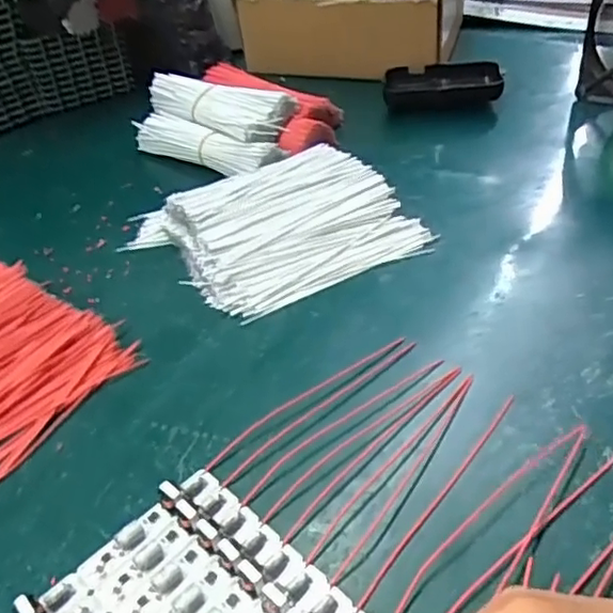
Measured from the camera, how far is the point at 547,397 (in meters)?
0.35

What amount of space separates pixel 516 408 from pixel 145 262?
28.4cm

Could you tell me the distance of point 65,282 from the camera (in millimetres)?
465

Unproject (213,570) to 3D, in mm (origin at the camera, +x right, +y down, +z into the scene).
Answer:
(-42, 118, 289)

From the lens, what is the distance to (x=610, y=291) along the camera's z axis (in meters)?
0.41

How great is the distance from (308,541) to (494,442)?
0.11m

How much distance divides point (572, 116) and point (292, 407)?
41.6cm

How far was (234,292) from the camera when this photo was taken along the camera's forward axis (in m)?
0.43

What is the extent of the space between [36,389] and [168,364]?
77 millimetres

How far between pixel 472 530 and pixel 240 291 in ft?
0.70

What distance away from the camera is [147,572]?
0.29 m

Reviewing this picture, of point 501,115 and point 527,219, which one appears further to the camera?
point 501,115

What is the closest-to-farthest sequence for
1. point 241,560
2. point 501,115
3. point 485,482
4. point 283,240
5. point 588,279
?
point 241,560 < point 485,482 < point 588,279 < point 283,240 < point 501,115

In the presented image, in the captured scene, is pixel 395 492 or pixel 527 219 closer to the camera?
pixel 395 492

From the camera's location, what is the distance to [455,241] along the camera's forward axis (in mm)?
460

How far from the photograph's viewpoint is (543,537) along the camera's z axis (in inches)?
11.27

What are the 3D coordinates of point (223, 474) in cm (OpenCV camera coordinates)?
(-4.2, 8.5, 32.8)

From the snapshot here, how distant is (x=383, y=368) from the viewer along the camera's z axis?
0.37 meters

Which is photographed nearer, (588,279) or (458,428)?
(458,428)

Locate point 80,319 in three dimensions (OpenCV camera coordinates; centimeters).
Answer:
(-14.4, 0.8, 41.2)

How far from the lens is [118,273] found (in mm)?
472

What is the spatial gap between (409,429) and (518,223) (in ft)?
0.67

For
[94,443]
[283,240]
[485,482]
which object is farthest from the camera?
[283,240]
